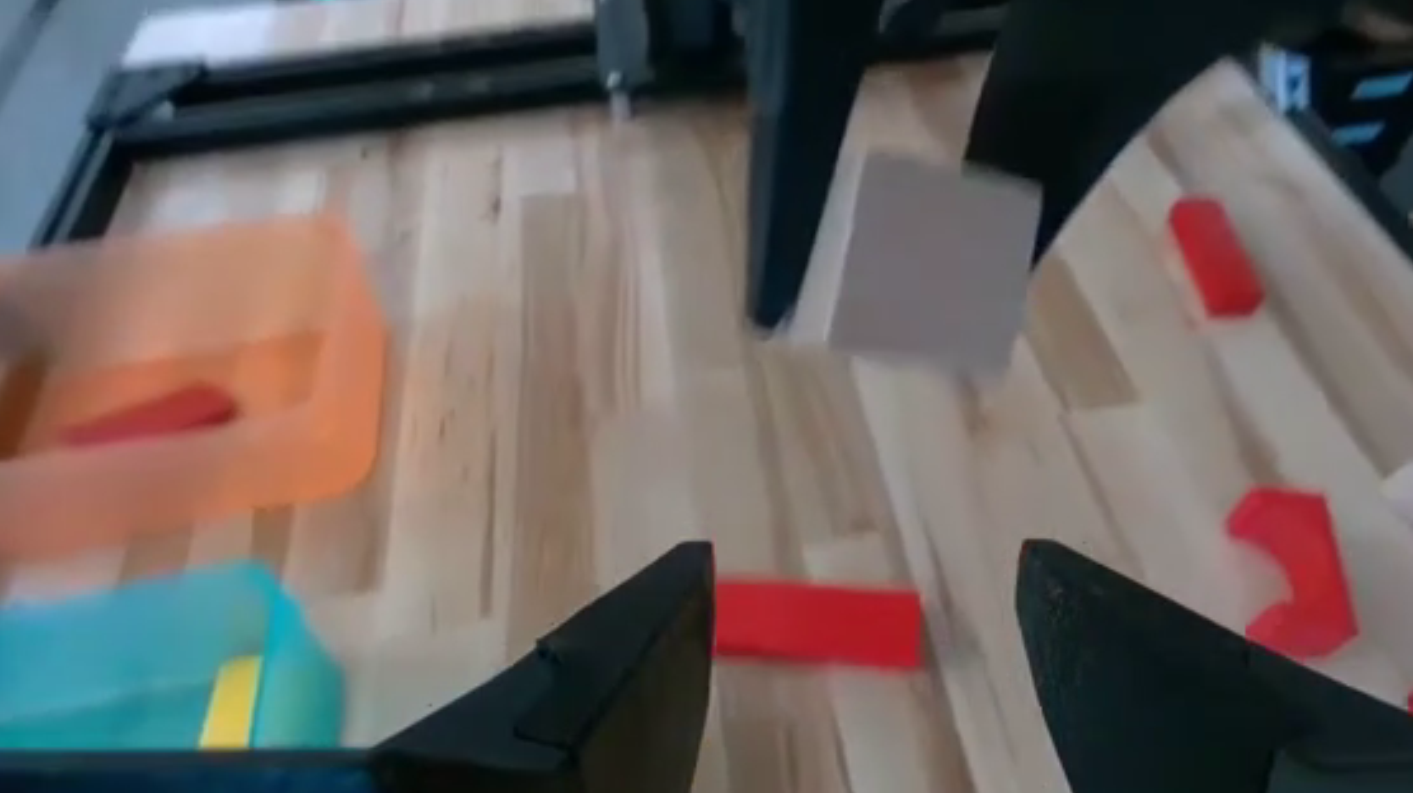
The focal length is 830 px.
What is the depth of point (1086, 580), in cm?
9.1
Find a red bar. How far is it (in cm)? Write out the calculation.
Pixel: (784, 621)
Endpoints: (816, 663), (821, 584)
Size in pixels = sqrt((821 - 816)^2 + (663 - 584)^2) = 79 px
Actual size ≈ 3.0 cm
Depth = focal length * actual size / size in pixels = 830 * 3.0 / 79 = 31.5 cm
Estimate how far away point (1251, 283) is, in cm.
42.1
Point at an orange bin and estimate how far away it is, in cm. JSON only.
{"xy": [229, 306], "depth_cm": 42.2}
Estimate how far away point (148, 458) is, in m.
0.32
